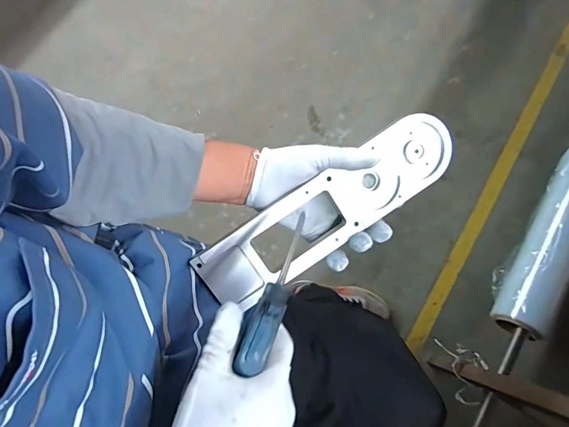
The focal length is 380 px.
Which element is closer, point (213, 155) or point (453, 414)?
point (213, 155)

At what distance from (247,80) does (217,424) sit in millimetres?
1037

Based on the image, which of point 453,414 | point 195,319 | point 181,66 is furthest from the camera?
point 181,66

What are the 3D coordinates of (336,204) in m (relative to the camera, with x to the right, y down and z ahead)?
(0.056, -0.010, 0.409)

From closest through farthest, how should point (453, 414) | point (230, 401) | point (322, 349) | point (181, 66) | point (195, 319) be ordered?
point (230, 401), point (195, 319), point (322, 349), point (453, 414), point (181, 66)

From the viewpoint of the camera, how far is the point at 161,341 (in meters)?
0.345

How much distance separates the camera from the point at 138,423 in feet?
0.949

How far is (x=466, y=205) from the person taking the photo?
3.125 ft

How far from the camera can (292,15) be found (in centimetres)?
113.4

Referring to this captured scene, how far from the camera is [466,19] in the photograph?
1.079 meters

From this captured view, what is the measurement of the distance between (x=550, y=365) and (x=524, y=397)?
30.9 centimetres

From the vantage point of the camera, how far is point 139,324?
315mm

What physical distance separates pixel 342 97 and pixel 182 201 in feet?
2.717

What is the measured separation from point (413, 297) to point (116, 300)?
800 millimetres

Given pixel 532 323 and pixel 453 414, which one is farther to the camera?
pixel 453 414

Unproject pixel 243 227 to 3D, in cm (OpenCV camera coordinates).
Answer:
(-4.3, 1.5, 39.5)

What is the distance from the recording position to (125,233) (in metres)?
0.396

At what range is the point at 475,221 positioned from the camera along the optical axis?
36.78 inches

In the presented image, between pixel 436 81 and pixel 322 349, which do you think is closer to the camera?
pixel 322 349

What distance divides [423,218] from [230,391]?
0.837m

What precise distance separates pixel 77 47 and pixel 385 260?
112.1 centimetres

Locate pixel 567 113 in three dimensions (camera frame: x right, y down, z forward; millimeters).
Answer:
(731, -259, 968)

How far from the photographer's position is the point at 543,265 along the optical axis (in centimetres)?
74.6
